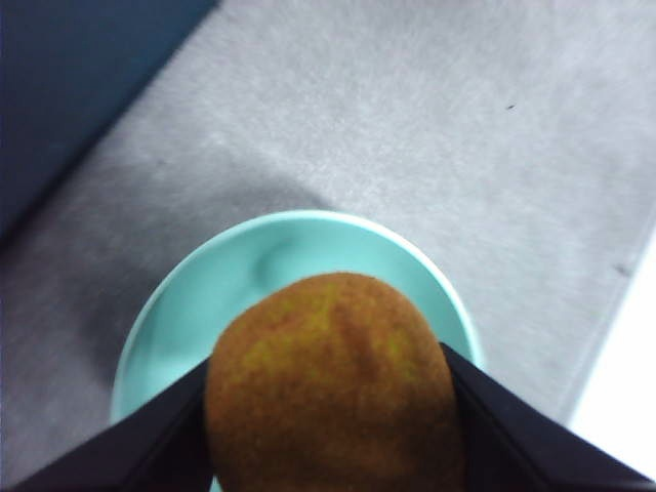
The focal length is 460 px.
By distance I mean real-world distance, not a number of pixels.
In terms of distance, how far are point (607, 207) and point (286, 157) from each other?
17.9cm

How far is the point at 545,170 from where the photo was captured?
9.93 inches

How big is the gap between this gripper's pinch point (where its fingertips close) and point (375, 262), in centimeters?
6.6

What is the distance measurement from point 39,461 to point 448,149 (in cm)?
22.6

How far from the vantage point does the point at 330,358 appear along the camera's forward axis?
0.085 m

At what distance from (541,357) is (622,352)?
5.0 centimetres

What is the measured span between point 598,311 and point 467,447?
18.9cm

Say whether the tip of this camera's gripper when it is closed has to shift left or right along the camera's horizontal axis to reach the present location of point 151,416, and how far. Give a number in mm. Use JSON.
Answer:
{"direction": "left", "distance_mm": 35}

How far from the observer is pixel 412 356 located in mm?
89

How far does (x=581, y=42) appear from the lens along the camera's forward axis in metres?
0.270

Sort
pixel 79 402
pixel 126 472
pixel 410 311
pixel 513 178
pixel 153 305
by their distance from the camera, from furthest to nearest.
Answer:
pixel 513 178
pixel 79 402
pixel 153 305
pixel 410 311
pixel 126 472

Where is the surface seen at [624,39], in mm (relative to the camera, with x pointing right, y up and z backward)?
(172, 124, -278)

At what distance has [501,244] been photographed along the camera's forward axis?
24.0 cm

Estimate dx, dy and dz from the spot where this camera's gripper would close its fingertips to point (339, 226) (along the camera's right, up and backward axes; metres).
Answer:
(0.000, 0.037, -0.044)

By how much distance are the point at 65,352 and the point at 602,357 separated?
25.5 cm

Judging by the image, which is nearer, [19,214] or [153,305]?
[153,305]

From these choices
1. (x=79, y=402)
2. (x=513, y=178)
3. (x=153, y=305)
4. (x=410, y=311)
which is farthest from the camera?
(x=513, y=178)

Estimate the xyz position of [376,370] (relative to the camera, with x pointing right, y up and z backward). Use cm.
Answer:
(0.7, -2.3, -8.5)

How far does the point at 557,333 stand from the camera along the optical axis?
241 millimetres

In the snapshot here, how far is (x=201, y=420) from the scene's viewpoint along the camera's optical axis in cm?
9.6

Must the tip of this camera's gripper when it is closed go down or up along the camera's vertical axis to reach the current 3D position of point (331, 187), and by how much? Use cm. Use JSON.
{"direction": "up", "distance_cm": 5.8}

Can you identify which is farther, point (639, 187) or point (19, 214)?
point (639, 187)

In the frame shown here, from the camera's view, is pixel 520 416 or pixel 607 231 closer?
pixel 520 416

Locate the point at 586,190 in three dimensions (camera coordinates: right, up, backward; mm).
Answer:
(138, 31, -257)

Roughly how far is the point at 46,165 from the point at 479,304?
0.203 meters

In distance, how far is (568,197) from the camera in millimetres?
253

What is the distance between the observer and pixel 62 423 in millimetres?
183
